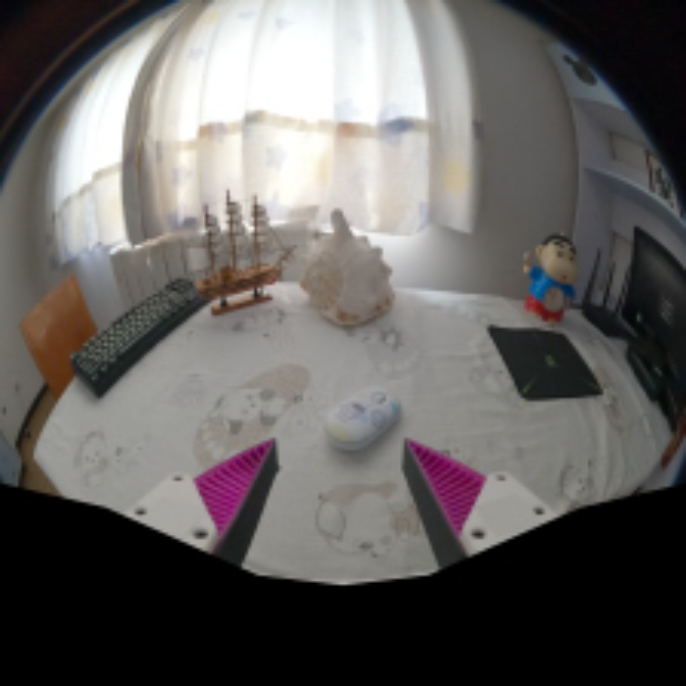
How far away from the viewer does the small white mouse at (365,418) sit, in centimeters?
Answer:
28.4 cm
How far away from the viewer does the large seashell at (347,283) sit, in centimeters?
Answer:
45.7 cm
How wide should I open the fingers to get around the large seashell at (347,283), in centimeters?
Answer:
17.5 cm
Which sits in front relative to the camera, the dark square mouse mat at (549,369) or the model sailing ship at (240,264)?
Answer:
the dark square mouse mat
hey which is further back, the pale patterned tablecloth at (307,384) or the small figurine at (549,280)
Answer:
the small figurine
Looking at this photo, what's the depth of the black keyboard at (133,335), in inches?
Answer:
14.3 in
